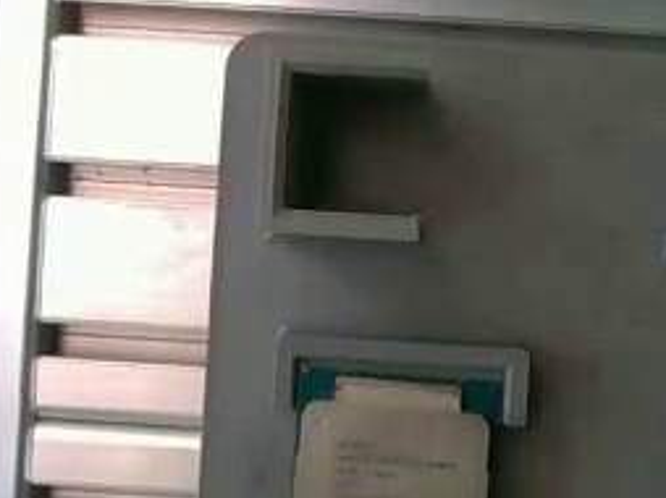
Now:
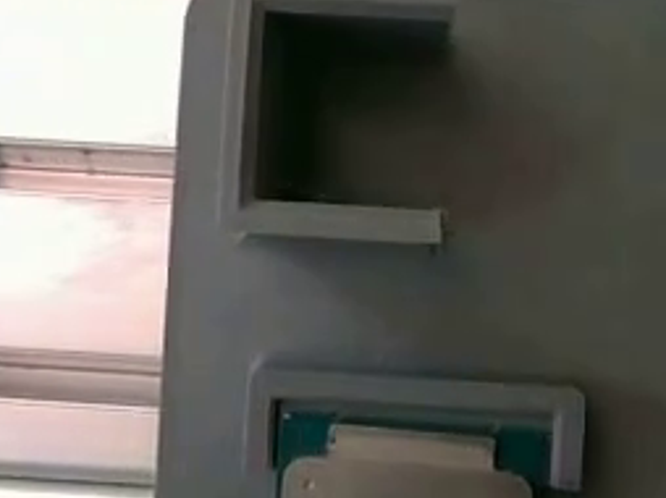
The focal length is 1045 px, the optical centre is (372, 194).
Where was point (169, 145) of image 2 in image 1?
[211, 164]
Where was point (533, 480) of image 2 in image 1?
[490, 419]
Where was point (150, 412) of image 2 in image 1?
[199, 370]
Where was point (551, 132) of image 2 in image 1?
[507, 155]
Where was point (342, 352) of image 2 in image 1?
[346, 324]
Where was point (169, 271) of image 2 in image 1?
[213, 261]
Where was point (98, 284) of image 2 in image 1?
[157, 272]
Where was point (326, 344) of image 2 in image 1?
[333, 318]
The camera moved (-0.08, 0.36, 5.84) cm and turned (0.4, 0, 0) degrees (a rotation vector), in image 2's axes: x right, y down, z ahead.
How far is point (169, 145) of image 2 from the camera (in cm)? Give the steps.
Match in image 1: (211, 164)
Lens distortion: small
With the camera's turn undone = (211, 164) rotated by (-0.4, 0, 0) degrees = (211, 171)
Parallax in x = 211 - 169 = 42 px
Pixels from centre = 211 - 372 = -161 px
Depth = (focal length × move right - pixels from centre × move ahead) / parallax = (1045 × (-0.08) - (-161) × 5.84) / 42 = (-83.6 - (-940.24)) / 42 = 856.64 / 42 = 20.4 cm
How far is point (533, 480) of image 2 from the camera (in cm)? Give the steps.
Match in image 1: (490, 419)
Lens distortion: small
With the camera's turn undone = (490, 419) rotated by (-0.4, 0, 0) degrees = (490, 427)
Parallax in y = 427 - 480 = -53 px
Pixels from centre = 427 - 194 = 233 px
Depth = (focal length × move down - pixels from centre × move ahead) / parallax = (1045 × 0.36 - 233 × 5.84) / (-53) = (376.2 - 1360.72) / (-53) = -984.52 / (-53) = 18.6 cm
